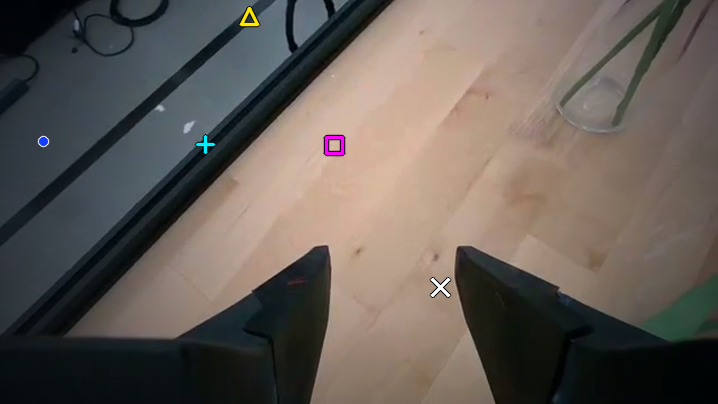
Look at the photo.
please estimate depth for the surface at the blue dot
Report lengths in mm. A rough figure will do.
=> 1456
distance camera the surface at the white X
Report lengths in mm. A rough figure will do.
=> 228
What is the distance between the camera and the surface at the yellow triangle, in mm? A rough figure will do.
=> 1632
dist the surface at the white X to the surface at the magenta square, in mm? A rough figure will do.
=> 130
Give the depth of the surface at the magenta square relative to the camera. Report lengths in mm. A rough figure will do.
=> 278
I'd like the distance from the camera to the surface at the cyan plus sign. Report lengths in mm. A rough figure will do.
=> 263
